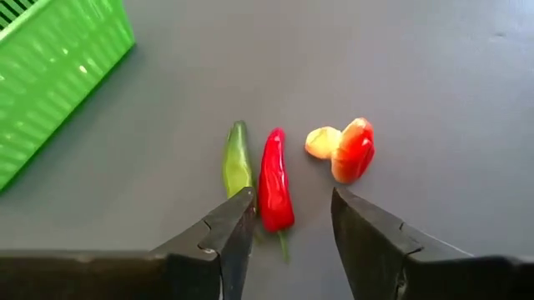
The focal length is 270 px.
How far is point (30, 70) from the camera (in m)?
0.126
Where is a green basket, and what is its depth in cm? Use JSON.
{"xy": [50, 75], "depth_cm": 13.6}
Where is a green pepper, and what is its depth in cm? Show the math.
Pixel: (236, 161)
Opposite edges: (222, 161), (248, 157)
Span in pixels = sqrt((248 - 222)^2 + (161 - 157)^2) = 26 px
Real span ≈ 1.3 cm
Distance = focal length * real span / span in pixels = 270 * 1.3 / 26 = 13.5 cm
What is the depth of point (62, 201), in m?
0.139
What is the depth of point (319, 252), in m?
0.119
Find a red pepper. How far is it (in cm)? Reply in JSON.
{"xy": [274, 180], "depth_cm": 12.1}
